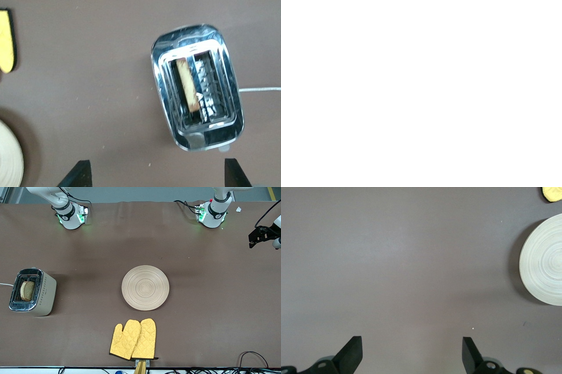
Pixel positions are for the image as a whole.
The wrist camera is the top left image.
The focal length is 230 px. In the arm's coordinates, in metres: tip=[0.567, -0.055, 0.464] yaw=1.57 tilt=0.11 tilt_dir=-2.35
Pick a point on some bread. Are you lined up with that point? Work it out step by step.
Bread: at (186, 86)
Spot straight below the gripper: (178, 105)
Offset right in the image ≈ 0.017 m
Offset up in the image ≈ 0.037 m
Image right, in the arm's axes = (cos(yaw), sin(yaw)) = (cos(1.57), sin(1.57)) = (0.001, 1.000)
Image up, in the arm's axes = (-sin(yaw), cos(yaw)) = (-1.000, 0.001)
Move = offset right × image right + offset up × image up = 0.017 × (0.001, 1.000) + 0.037 × (-1.000, 0.001) = (-0.037, 0.017) m
New position = tip + move = (0.567, -0.055) + (-0.037, 0.017) = (0.530, -0.038) m
Length of the move = √((-0.037)² + 0.017²) = 0.041 m
Lined up (within 0.02 m)? 0.041 ≥ 0.02, so no
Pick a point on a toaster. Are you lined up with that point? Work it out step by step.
Toaster: at (198, 94)
Spot straight below the gripper: (178, 105)
Offset right in the image ≈ 0.040 m
Offset up in the image ≈ 0.022 m
Image right, in the arm's axes = (cos(yaw), sin(yaw)) = (cos(1.57), sin(1.57)) = (0.001, 1.000)
Image up, in the arm's axes = (-sin(yaw), cos(yaw)) = (-1.000, 0.001)
Move = offset right × image right + offset up × image up = 0.040 × (0.001, 1.000) + 0.022 × (-1.000, 0.001) = (-0.022, 0.040) m
New position = tip + move = (0.567, -0.055) + (-0.022, 0.040) = (0.545, -0.015) m
Length of the move = √((-0.022)² + 0.040²) = 0.046 m
Lined up (within 0.02 m)? 0.046 ≥ 0.02, so no
